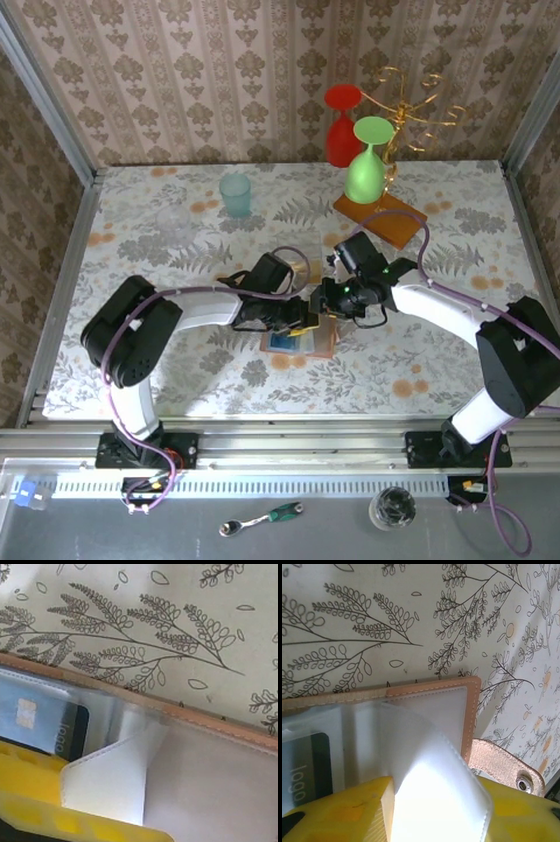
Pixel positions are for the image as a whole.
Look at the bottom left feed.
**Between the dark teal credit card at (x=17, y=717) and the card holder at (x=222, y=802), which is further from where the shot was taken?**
The dark teal credit card.

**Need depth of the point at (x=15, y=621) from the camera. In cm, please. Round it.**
Approximately 18 cm.

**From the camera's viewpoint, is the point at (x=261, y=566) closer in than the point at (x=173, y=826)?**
Yes.

